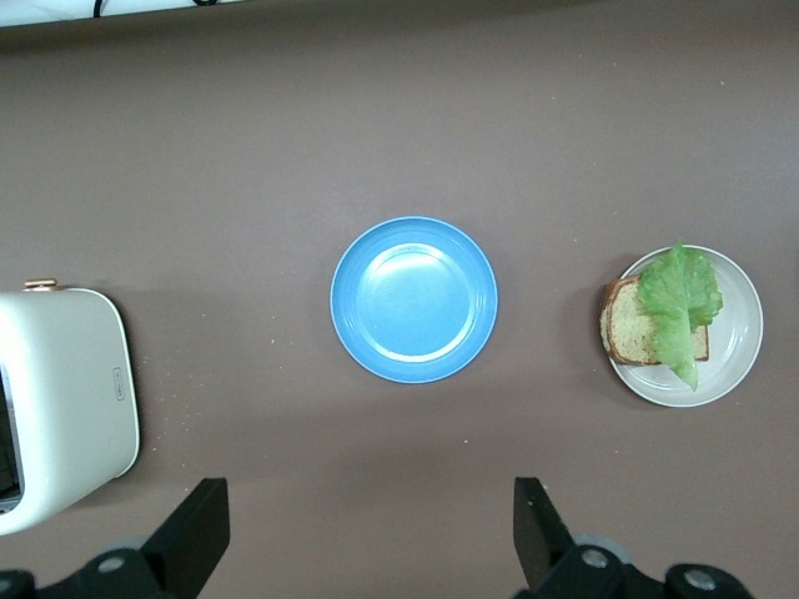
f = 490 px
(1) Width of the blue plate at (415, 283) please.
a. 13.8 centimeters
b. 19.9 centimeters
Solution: b. 19.9 centimeters
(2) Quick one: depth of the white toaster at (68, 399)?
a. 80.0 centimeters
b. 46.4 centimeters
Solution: b. 46.4 centimeters
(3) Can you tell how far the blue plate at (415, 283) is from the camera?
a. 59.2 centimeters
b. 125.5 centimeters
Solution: a. 59.2 centimeters
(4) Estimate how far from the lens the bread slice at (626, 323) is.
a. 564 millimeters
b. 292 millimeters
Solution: a. 564 millimeters
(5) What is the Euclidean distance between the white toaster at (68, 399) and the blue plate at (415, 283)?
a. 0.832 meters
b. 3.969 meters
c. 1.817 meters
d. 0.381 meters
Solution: d. 0.381 meters
